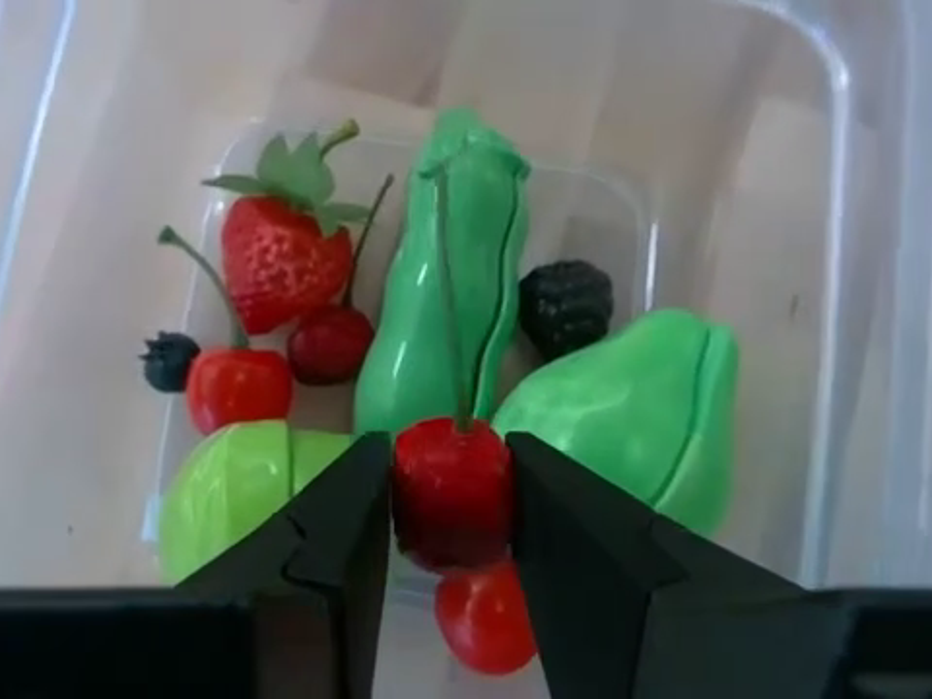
Would the gripper have to move left or right to meet the light green ball near (x=235, y=494)?
Options: left | right
left

tcp to the long green pepper near (x=451, y=272) along the approach axis, how far
Options: 4.3cm | 8.6cm
4.3cm

Fingertips to the small round red cherry near (x=451, y=492): how far?
Options: 0.4cm | 1.9cm | 4.1cm | 0.9cm
1.9cm

How far in the gripper's pointing direction does the light green ball near (x=235, y=494) lie beyond the fingertips?
1.4cm

